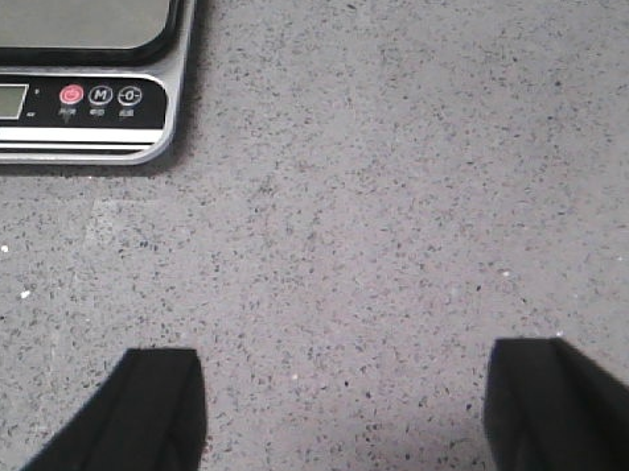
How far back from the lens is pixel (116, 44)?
Looks like 328 mm.

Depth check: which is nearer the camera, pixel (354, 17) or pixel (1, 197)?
That would be pixel (1, 197).

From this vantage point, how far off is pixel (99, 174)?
Around 334 mm.

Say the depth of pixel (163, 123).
It's about 321 mm away.

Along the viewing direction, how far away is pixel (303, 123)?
The camera is 345 mm from pixel (303, 123).

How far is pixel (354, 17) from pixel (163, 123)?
About 136 mm.

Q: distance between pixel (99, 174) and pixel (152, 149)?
Just about 38 mm.

